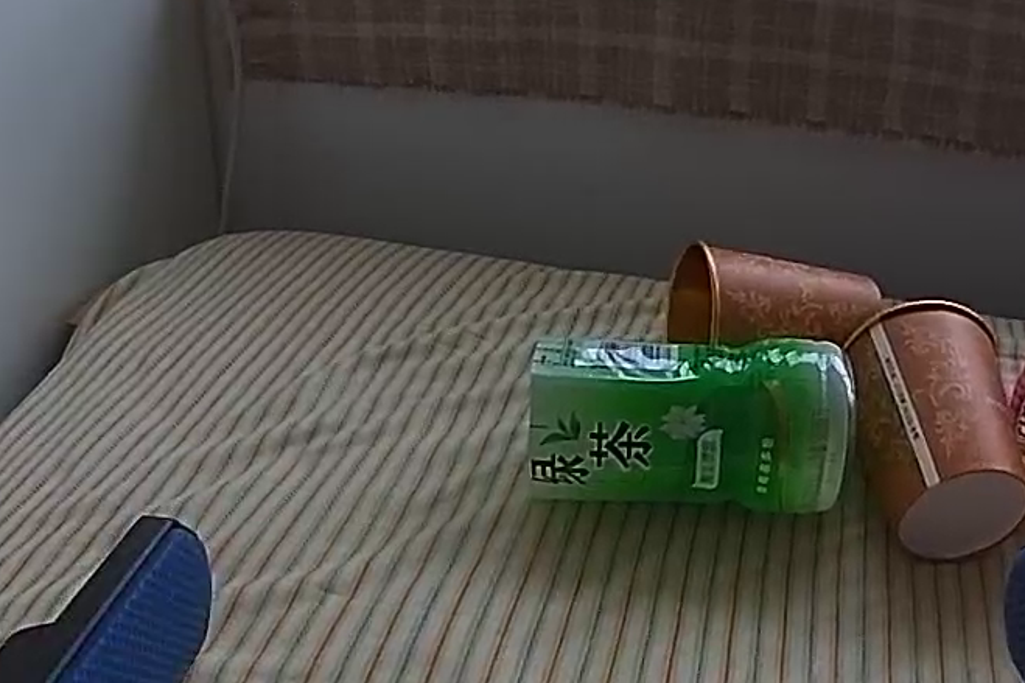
If you stuck a marker halfway between the green cup at (688, 428) and the orange paper cup at (937, 420), which side of the marker would the orange paper cup at (937, 420) be on, right or left? Answer: Right.
Suppose wrapping paper unrolled sideways across the frame reached the green cup at (688, 428) first and the orange paper cup at (937, 420) second. Which edge, right or left, did it start at? Answer: Left.
